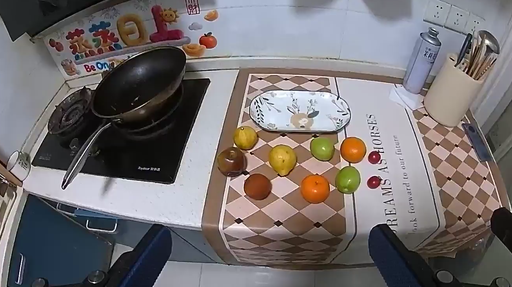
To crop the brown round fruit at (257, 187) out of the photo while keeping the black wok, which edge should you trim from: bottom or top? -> bottom
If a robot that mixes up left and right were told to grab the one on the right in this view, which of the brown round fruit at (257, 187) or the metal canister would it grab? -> the brown round fruit
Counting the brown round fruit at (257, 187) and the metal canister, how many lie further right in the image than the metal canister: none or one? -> none
